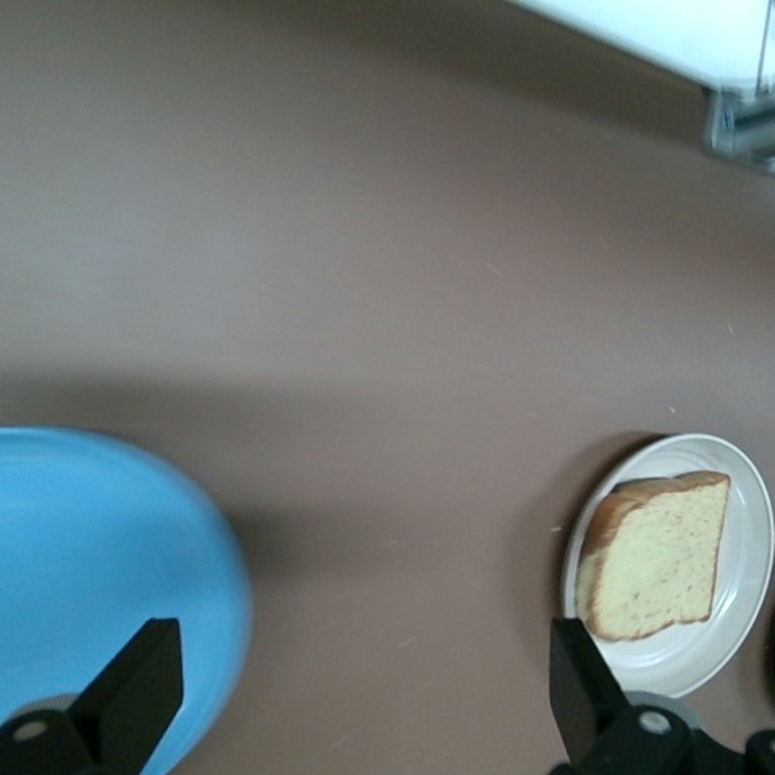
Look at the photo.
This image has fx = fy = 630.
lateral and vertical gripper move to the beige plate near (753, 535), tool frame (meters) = right 0.285 / down 0.079
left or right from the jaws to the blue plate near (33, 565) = left
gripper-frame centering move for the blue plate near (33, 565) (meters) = left 0.171 / down 0.033
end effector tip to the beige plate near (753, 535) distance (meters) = 0.439
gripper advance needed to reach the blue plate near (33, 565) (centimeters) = 13.3
